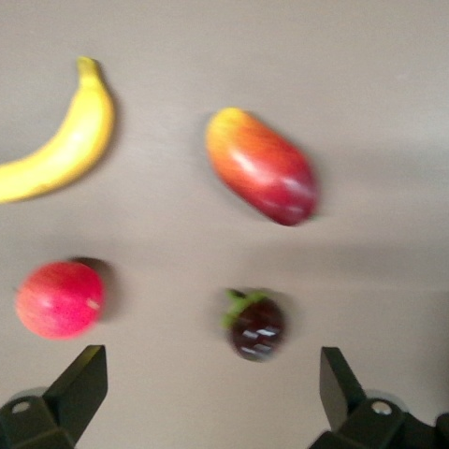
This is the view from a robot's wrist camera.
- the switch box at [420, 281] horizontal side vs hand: not found
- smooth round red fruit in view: yes
